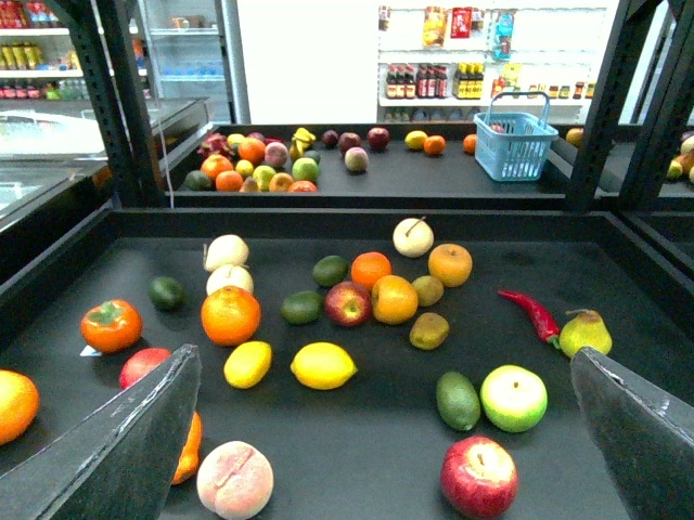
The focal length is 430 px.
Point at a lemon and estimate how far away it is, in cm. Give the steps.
Position in the image: (323, 365)
Edge pixels: (303, 385), (342, 347)
Apparent span = √((342 - 303)² + (385 - 347)²) = 54 px
Physical span ≈ 7.9 cm
Depth = focal length × physical span / apparent span = 430 × 7.9 / 54 = 62.9 cm
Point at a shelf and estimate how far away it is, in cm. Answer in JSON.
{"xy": [369, 466], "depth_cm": 53.5}
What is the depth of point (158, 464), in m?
0.08
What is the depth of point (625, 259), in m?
0.90
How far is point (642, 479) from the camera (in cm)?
7.9
